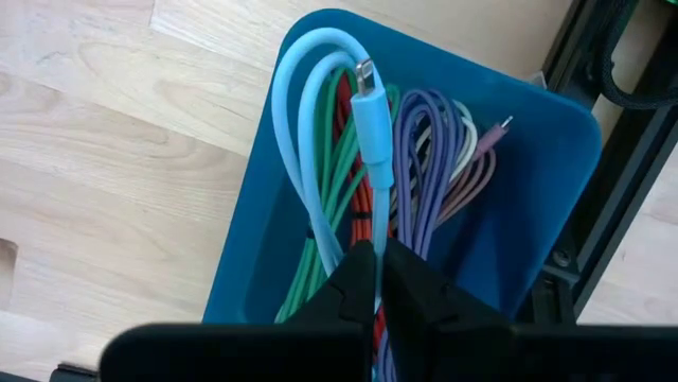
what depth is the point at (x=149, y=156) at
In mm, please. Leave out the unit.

198

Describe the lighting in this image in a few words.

Bright and fairly even

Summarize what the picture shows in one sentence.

A black gripper holds a light blue cable above a blue bin containing bundled cables in several colors, on a light wood surface.

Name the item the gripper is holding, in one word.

Cable

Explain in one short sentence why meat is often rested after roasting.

Resting lets the juices redistribute so the meat stays moist when cut.

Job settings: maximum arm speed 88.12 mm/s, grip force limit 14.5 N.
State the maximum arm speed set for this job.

The maximum arm speed is 88.12 mm/s.

